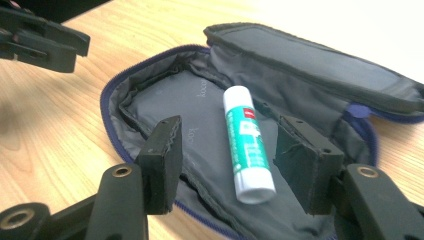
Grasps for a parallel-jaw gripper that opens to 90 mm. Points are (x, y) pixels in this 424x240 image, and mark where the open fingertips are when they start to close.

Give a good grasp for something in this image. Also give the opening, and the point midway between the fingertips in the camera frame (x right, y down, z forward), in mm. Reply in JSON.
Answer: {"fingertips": [[214, 142], [271, 138]], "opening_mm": 46, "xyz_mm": [25, 17, 174]}

